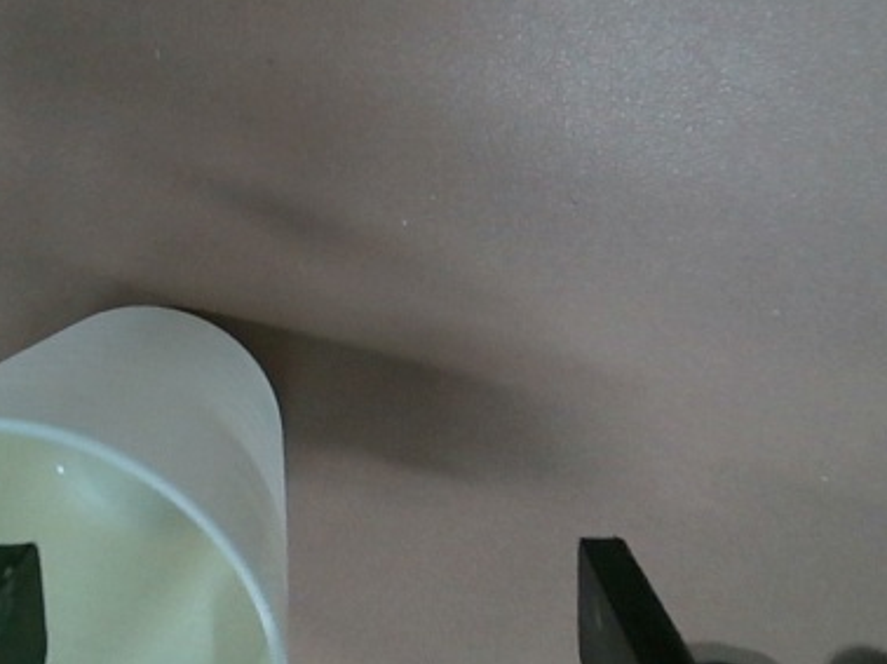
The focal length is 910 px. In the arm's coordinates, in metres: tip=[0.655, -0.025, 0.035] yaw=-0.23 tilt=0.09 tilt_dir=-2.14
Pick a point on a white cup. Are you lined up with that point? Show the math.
White cup: at (116, 446)
Going straight down, the gripper lands at: (309, 552)
Offset right in the picture ≈ -0.020 m
Offset up in the picture ≈ 0.042 m
Picture right, in the arm's axes = (cos(yaw), sin(yaw)) = (cos(-0.23), sin(-0.23)) = (0.974, -0.228)
Picture up, in the arm's axes = (-sin(yaw), cos(yaw)) = (0.228, 0.974)
Move = offset right × picture right + offset up × picture up = -0.020 × (0.974, -0.228) + 0.042 × (0.228, 0.974) = (-0.010, 0.045) m
Target = tip + move = (0.655, -0.025) + (-0.010, 0.045) = (0.645, 0.020) m
Length of the move = √((-0.010)² + 0.045²) = 0.046 m
Lined up (within 0.02 m)? 0.046 ≥ 0.02, so no
